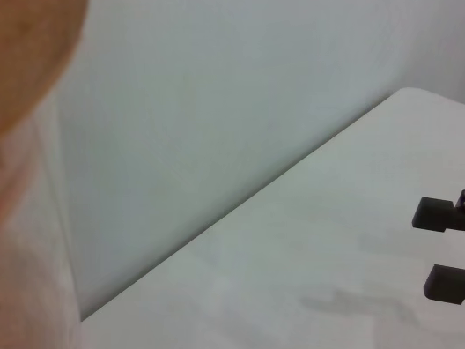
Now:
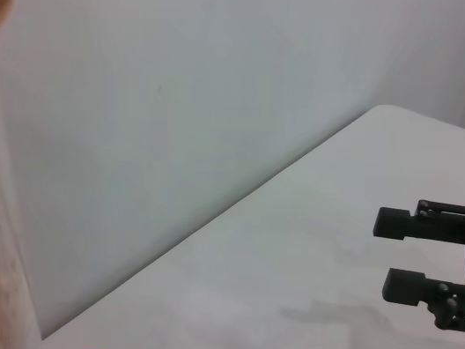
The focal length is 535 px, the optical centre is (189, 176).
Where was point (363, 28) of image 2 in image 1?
[394, 6]
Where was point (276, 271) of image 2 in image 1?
[297, 259]
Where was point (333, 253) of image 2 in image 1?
[355, 241]
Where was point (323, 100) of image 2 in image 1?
[348, 80]
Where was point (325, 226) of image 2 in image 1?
[347, 213]
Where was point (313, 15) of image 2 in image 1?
out of view
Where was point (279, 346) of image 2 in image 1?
[301, 337]
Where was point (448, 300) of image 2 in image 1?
out of view
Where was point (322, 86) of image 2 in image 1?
[349, 66]
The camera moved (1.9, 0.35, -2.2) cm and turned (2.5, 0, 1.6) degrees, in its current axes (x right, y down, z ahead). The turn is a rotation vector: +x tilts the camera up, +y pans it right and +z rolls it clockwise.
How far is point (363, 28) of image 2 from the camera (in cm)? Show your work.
Same point in image 1: (394, 6)
Lens distortion: small
Corrected for the turn = (394, 6) rotated by (-2.5, 0, -1.6) degrees = (387, 26)
Shift in x = 387 - 363 = 24 px
Pixels from centre = 387 - 189 = 198 px
Depth = (focal length · move right - pixels from centre · move ahead) / shift = (535 · 1.9 - 198 · (-2.2)) / 24 = (1016.5 - (-435.6)) / 24 = 1452.1 / 24 = 60.5 cm
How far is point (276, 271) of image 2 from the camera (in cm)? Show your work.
Same point in image 1: (297, 259)
Lens distortion: small
Corrected for the turn = (297, 259) rotated by (-2.5, 0, -1.6) degrees = (300, 280)
Shift in x = 300 - 276 = 24 px
Pixels from centre = 300 - 189 = 111 px
Depth = (focal length · move right - pixels from centre · move ahead) / shift = (535 · 1.9 - 111 · (-2.2)) / 24 = (1016.5 - (-244.2)) / 24 = 1260.7 / 24 = 52.5 cm
